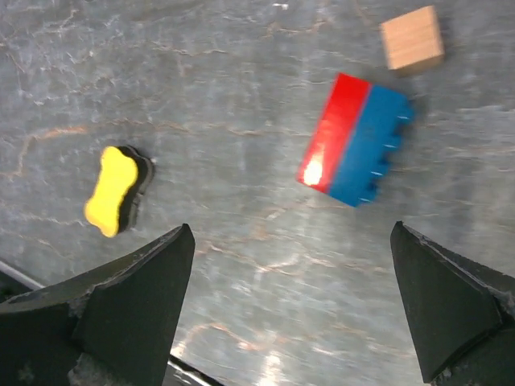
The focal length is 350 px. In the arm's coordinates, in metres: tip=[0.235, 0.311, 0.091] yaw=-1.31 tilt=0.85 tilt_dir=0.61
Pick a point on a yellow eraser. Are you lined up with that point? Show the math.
Yellow eraser: at (120, 189)
Where the gripper would land if it went straight down: (340, 208)
Offset right in the picture ≈ -0.171 m
Offset up in the picture ≈ 0.008 m
Picture right, in the arm's axes = (cos(yaw), sin(yaw)) = (cos(-1.31), sin(-1.31)) = (0.258, -0.966)
Picture up, in the arm's axes = (-sin(yaw), cos(yaw)) = (0.966, 0.258)
Move = offset right × picture right + offset up × picture up = -0.171 × (0.258, -0.966) + 0.008 × (0.966, 0.258) = (-0.036, 0.167) m
New position = tip + move = (0.235, 0.311) + (-0.036, 0.167) = (0.199, 0.478) m
Distance to move = √((-0.036)² + 0.167²) = 0.171 m
Lined up (within 0.02 m)? 0.171 ≥ 0.02, so no
